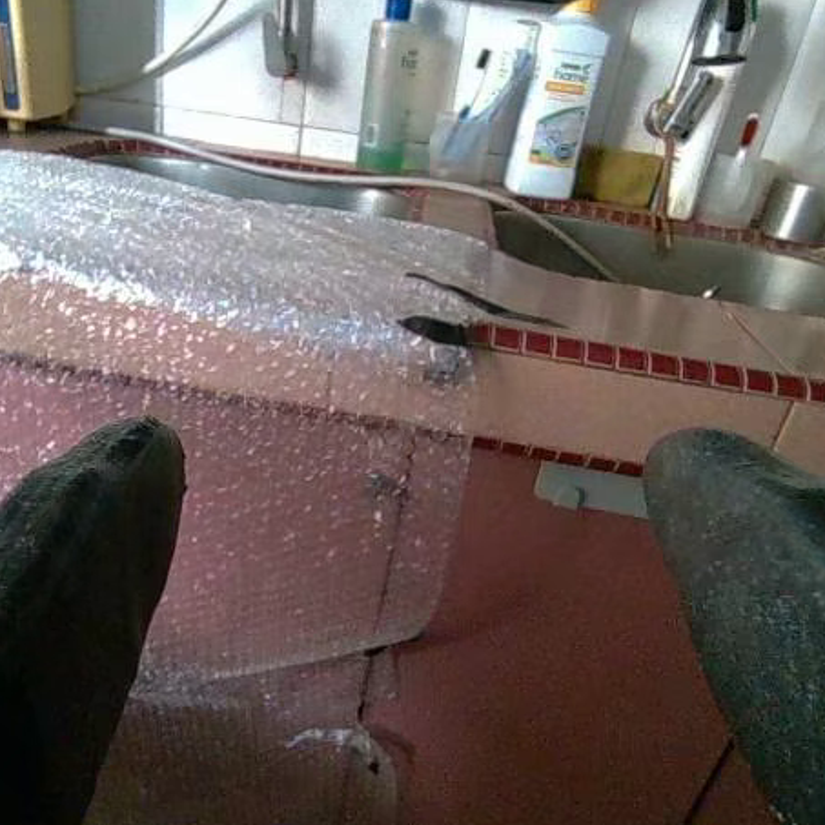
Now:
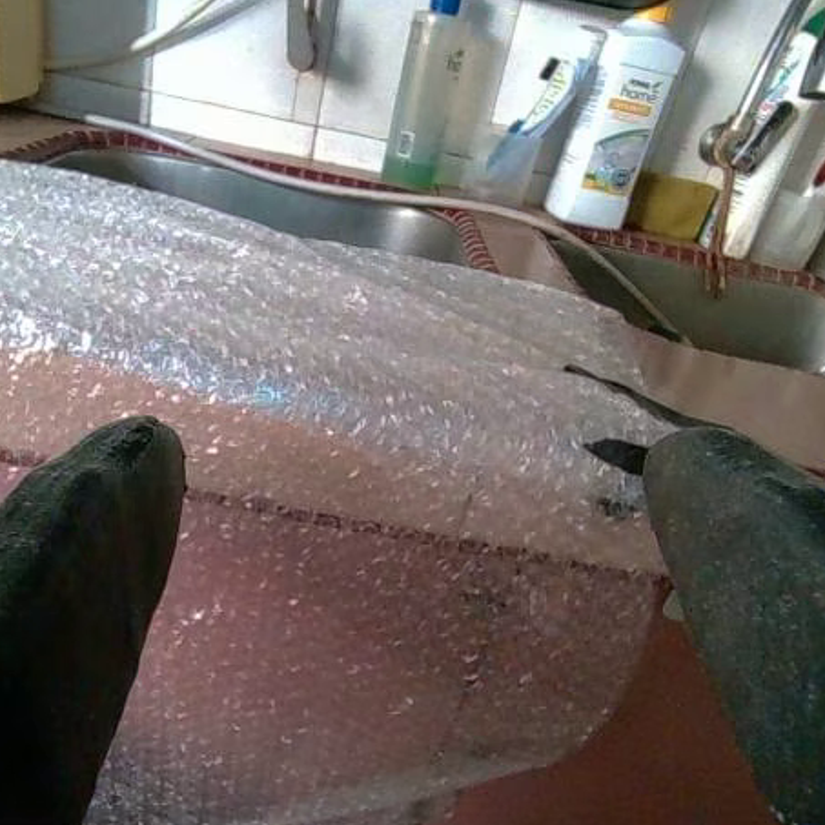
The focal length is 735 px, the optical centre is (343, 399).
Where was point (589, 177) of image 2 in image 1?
[534, 153]
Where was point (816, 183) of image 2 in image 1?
[743, 144]
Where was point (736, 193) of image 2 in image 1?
[675, 160]
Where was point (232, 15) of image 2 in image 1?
[224, 37]
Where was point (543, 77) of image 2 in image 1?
[479, 66]
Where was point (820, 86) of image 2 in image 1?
[704, 52]
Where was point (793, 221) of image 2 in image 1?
[733, 182]
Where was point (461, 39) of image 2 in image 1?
[414, 40]
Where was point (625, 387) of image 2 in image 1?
[461, 289]
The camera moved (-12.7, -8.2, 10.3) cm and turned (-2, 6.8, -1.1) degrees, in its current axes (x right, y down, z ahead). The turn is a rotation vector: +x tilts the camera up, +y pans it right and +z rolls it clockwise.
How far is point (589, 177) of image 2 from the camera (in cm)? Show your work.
In image 1: (534, 153)
Lens distortion: small
With the camera's turn undone = (534, 153) rotated by (2, -6.8, 1.1) degrees = (450, 133)
Parallax in x = 450 − 589 = -139 px
Pixels from centre = 450 − 343 = 107 px
Depth = (focal length × move right − pixels from centre × move ahead) ÷ parallax = (735 × (-12.7) − 107 × 10.3) ÷ (-139) = (-9334.5 − 1102.1) ÷ (-139) = -10436.6 ÷ (-139) = 75.1 cm
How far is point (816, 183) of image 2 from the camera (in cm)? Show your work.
In image 1: (743, 144)
Lens distortion: small
With the camera's turn undone = (743, 144) rotated by (2, -6.8, 1.1) degrees = (645, 136)
Parallax in x = 645 − 816 = -171 px
Pixels from centre = 645 − 343 = 302 px
Depth = (focal length × move right − pixels from centre × move ahead) ÷ parallax = (735 × (-12.7) − 302 × 10.3) ÷ (-171) = (-9334.5 − 3110.6) ÷ (-171) = -12445.1 ÷ (-171) = 72.8 cm
